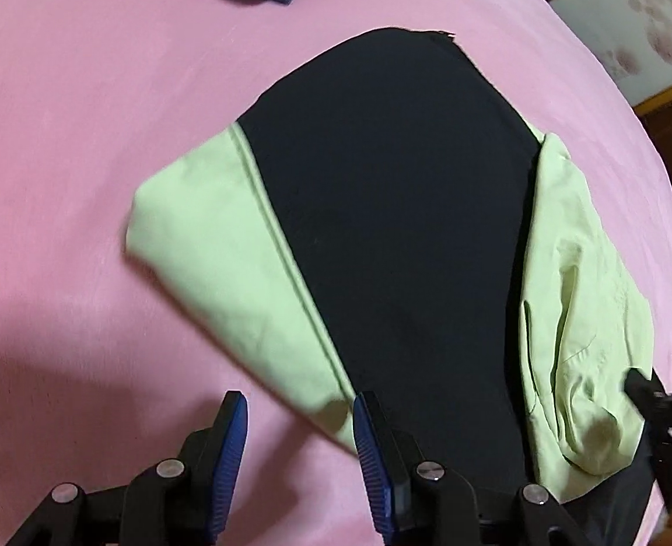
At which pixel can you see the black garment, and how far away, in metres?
(390, 242), 0.169 metres

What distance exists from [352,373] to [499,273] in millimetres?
112

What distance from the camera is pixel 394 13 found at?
24.5cm

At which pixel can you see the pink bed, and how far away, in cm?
[5,149], 10.0 cm

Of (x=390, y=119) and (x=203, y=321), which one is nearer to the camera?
(x=203, y=321)

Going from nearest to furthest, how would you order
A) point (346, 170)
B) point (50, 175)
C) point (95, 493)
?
point (95, 493) < point (50, 175) < point (346, 170)

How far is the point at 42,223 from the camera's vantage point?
0.103 meters

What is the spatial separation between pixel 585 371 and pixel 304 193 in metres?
0.229

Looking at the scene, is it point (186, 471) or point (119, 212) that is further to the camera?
point (119, 212)

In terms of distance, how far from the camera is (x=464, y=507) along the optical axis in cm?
5.9

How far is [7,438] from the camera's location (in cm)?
7.8

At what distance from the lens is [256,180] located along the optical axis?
0.443ft

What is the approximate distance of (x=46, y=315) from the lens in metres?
0.097

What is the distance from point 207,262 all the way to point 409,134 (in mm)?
137

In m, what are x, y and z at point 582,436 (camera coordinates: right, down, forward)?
(0.179, 0.107, 0.191)

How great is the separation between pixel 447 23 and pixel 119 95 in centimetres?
31.2

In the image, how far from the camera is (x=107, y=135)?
12.4 centimetres

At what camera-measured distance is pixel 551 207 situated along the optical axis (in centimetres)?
22.3

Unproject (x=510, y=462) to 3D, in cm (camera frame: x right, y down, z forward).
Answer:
(10.5, 10.5, 17.0)
